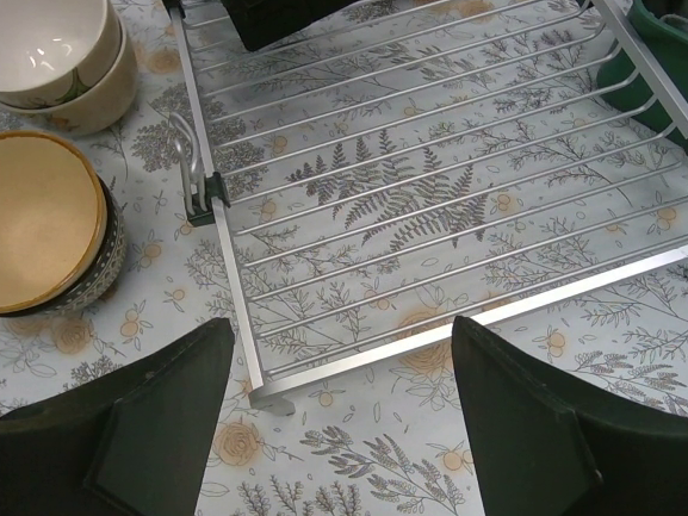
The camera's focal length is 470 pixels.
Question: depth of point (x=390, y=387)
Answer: Around 30.9 cm

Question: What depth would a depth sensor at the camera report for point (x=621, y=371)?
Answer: Around 30.2 cm

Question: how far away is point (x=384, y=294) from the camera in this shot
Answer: Around 33.1 cm

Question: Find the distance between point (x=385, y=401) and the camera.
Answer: Around 30.6 cm

